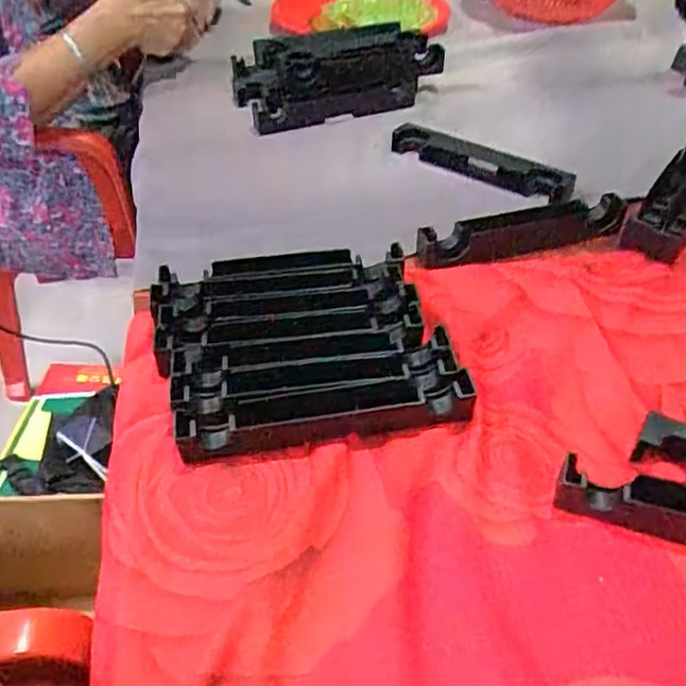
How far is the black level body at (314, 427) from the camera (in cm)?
44.2
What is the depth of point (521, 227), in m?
0.58
